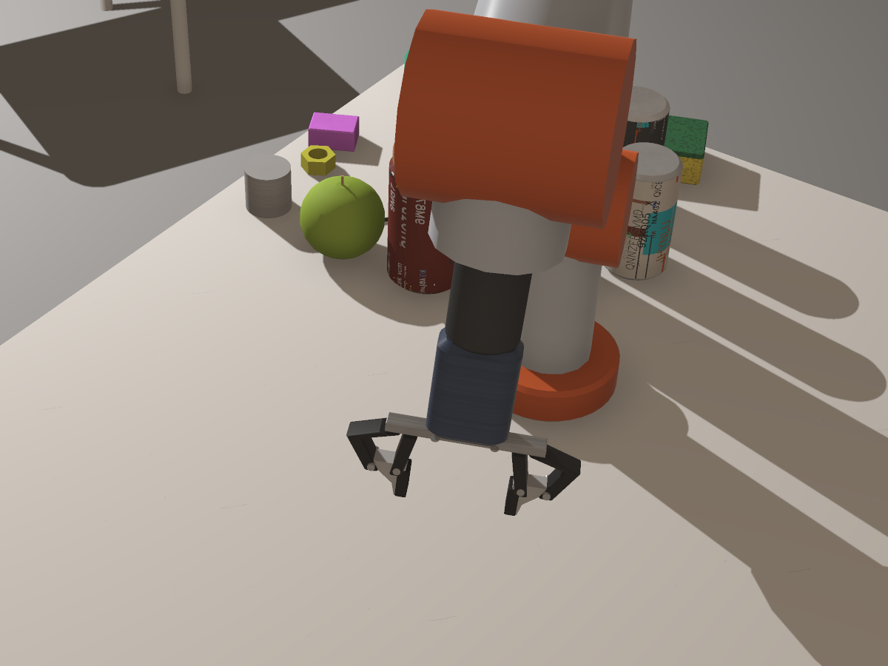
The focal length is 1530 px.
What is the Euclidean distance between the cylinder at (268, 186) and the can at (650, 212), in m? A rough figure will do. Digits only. 0.4
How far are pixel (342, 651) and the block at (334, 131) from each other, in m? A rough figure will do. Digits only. 0.7
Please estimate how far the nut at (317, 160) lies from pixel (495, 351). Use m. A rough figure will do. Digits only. 0.8
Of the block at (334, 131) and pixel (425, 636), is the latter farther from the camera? No
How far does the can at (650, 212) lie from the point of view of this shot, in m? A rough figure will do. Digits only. 1.4
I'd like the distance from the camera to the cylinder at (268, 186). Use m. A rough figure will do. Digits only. 1.5
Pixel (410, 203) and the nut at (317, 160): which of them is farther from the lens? nut at (317, 160)
